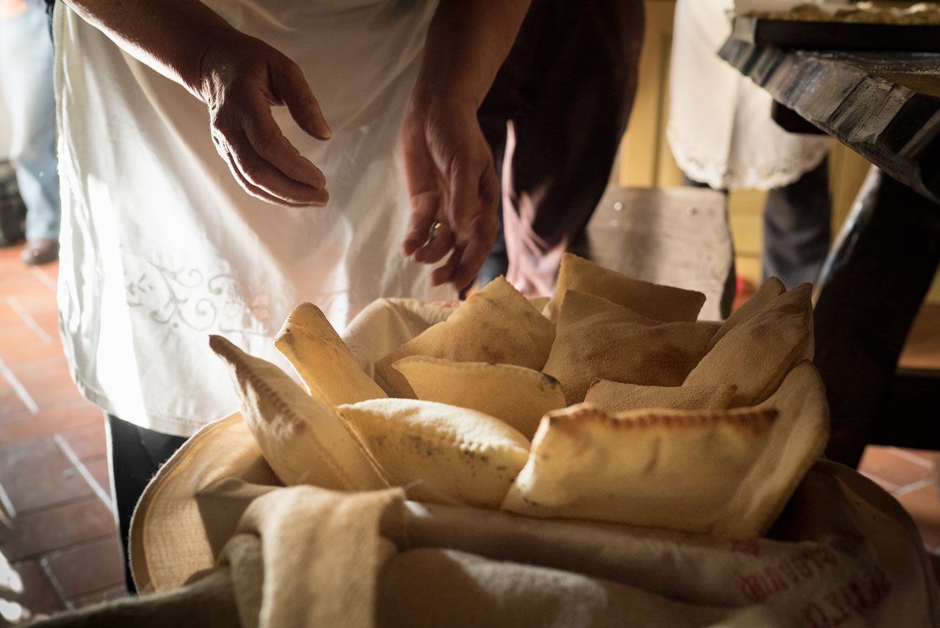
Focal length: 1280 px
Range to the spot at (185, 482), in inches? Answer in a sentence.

The depth of the spot at (185, 482) is 38.0 inches.

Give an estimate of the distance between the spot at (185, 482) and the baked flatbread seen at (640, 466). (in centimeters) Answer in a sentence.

Measured point to point, the spot at (185, 482) and the baked flatbread seen at (640, 466) are 34.1 centimeters apart.

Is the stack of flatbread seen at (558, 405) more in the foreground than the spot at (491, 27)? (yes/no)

Yes.

